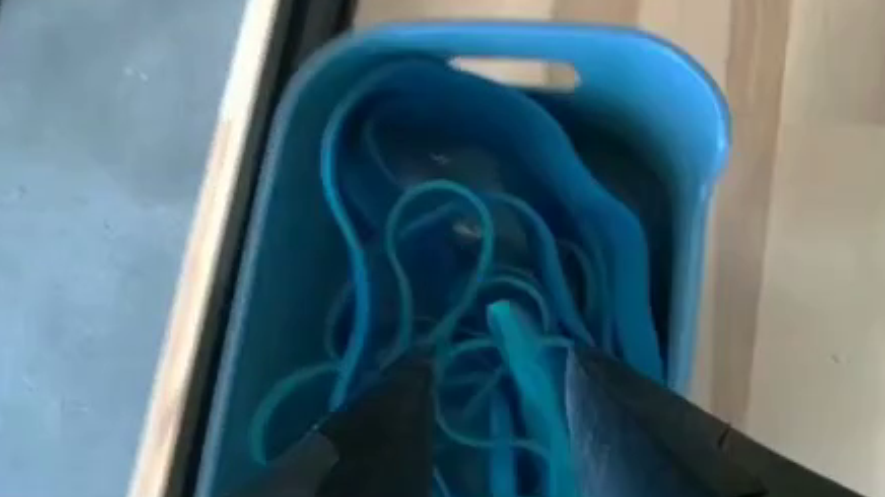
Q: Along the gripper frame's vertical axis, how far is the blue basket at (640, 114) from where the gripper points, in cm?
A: 3.5cm up.
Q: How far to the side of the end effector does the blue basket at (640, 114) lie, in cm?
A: 3.6cm right.
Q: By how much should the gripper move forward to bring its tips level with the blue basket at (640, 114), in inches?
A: ~2.5in.
